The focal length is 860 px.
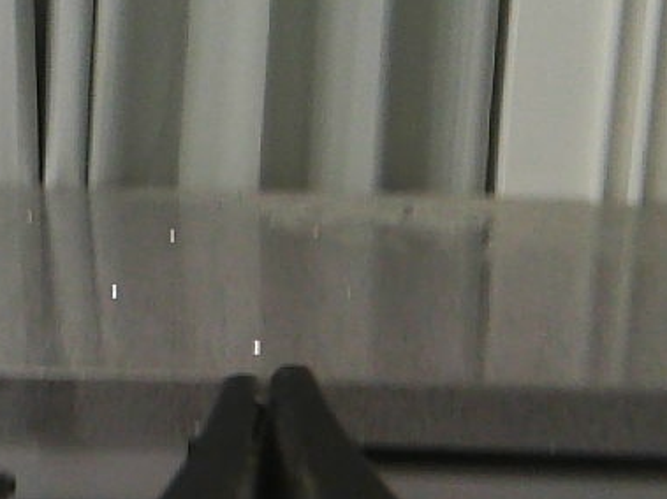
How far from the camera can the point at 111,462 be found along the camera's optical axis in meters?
0.539

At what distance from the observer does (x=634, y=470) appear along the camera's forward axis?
22.13 inches

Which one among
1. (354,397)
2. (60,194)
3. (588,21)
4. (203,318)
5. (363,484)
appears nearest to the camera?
(363,484)

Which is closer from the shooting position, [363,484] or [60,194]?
[363,484]

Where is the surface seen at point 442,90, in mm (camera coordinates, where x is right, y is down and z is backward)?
(147, -216, -1183)

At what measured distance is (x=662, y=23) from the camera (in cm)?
113.3

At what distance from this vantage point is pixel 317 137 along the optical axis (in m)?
1.207

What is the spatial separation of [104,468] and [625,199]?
2.806 feet

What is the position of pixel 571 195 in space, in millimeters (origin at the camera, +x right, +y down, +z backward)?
(316, -73, -1194)

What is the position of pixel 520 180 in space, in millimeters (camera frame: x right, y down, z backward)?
(249, -94, -1188)

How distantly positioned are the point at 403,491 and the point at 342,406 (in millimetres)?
75

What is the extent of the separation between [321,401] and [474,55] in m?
1.100

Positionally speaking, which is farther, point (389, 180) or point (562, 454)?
point (389, 180)

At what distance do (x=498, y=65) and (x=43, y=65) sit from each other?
0.603m

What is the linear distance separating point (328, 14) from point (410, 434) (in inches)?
29.91

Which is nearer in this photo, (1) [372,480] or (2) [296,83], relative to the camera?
(1) [372,480]

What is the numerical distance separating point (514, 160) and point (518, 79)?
0.107 meters

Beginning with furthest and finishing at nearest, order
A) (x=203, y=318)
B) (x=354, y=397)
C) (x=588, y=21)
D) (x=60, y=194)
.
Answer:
(x=588, y=21) > (x=60, y=194) > (x=203, y=318) > (x=354, y=397)

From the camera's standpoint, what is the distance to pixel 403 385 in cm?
52.7

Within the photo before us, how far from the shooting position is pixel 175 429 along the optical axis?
0.525m

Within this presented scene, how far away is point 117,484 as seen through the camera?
54.4cm

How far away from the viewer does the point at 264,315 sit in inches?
25.04

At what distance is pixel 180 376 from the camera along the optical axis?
1.702 feet
